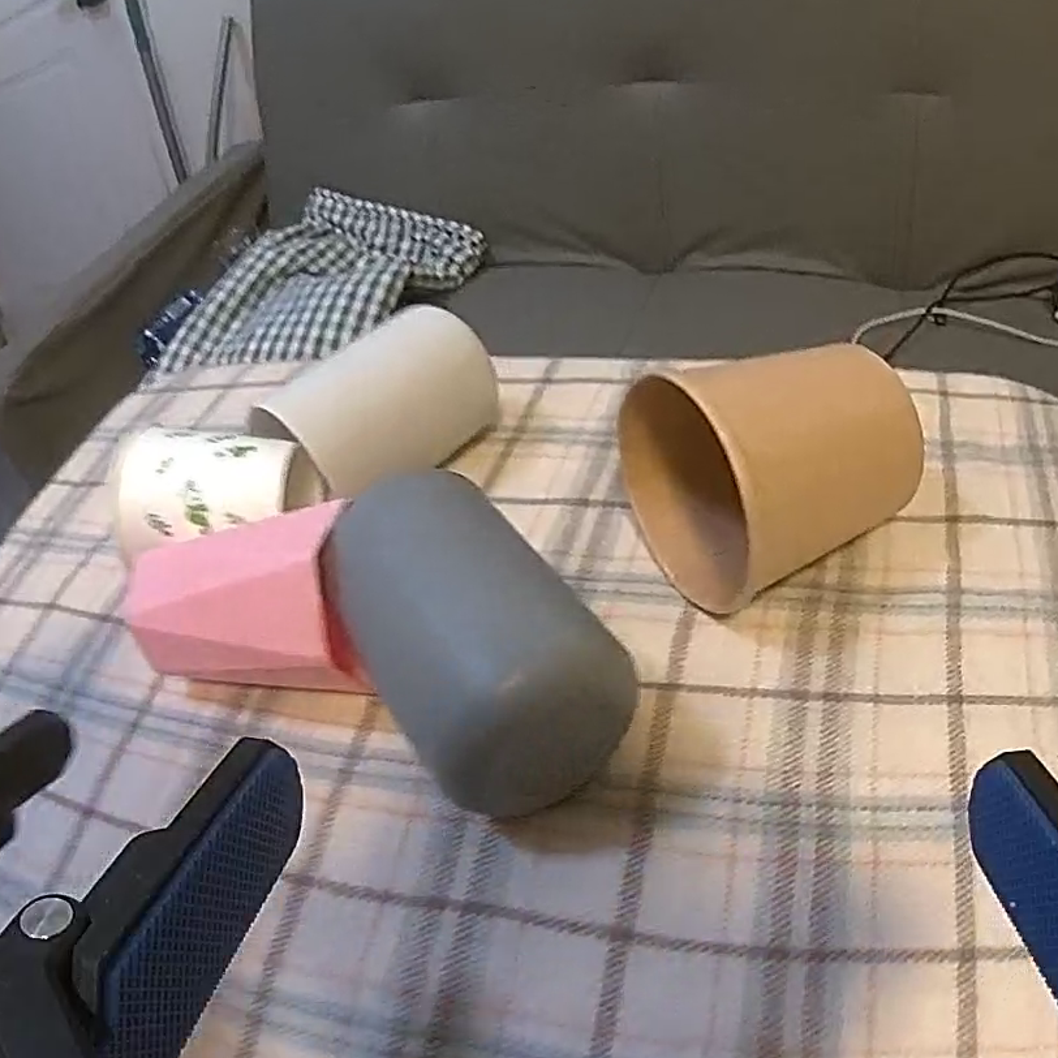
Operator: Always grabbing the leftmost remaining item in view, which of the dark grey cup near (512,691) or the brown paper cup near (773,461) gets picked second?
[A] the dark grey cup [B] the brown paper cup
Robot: B
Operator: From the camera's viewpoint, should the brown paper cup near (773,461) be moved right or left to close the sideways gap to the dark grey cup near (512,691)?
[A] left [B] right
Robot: A
